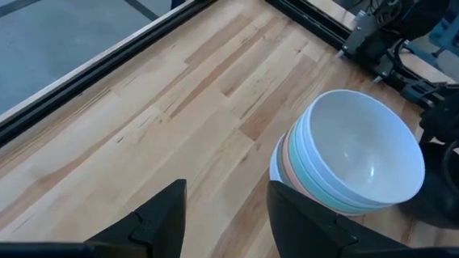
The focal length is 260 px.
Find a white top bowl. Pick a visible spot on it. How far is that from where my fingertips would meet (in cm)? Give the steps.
Where the fingertips would meet: pixel (232, 193), depth ≈ 11.0 cm
White top bowl: pixel (360, 150), depth ≈ 35.1 cm
Ahead = object depth - fingertip depth = 35.1 - 11.0 = 24.1 cm
Right of the fingertips ≈ 19.7 cm
Down from the fingertips ≈ -1.6 cm
Total distance = √(ahead² + right² + down²) = √(24.1² + 19.7² + (-1.6)²) = 31.2 cm
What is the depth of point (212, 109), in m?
0.48
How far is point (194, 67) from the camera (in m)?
0.52
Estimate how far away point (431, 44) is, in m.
1.95
